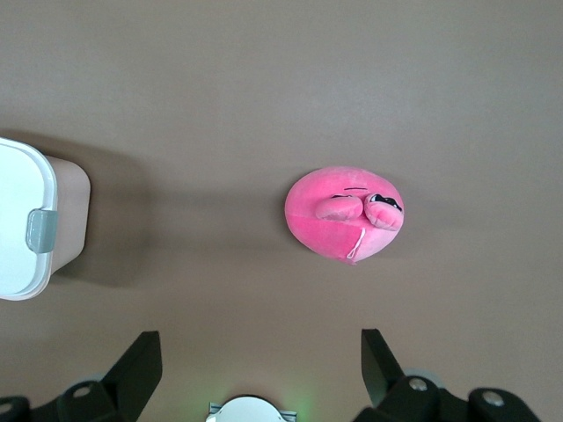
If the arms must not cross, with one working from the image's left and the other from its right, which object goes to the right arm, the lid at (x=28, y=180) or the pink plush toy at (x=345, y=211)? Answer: The pink plush toy
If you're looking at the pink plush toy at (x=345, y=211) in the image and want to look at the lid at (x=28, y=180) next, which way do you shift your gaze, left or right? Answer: Left
